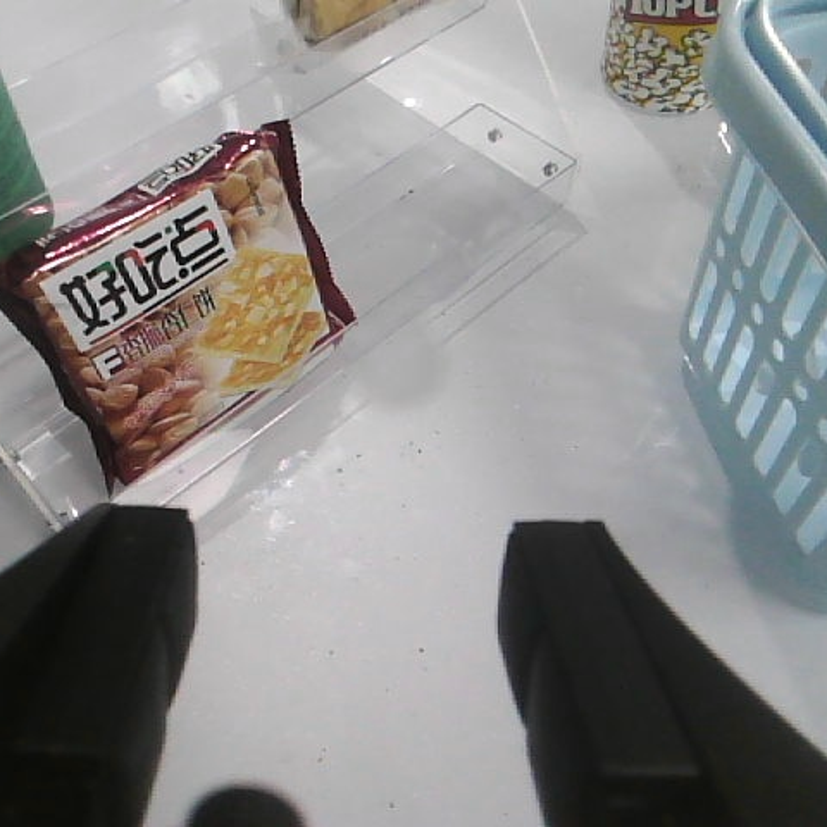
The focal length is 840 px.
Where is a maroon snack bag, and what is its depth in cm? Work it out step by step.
Location: (183, 300)
Edges: (54, 379), (308, 221)
Span in the image = sqrt((308 - 54)^2 + (379 - 221)^2) = 299 px
Actual span ≈ 13.6 cm
Depth = focal length * actual span / span in the image = 840 * 13.6 / 299 = 38.2 cm
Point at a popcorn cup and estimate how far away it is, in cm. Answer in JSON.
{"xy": [659, 38], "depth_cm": 52.7}
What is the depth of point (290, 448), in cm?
42.1
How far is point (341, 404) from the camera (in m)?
0.437
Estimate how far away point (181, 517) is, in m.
0.113
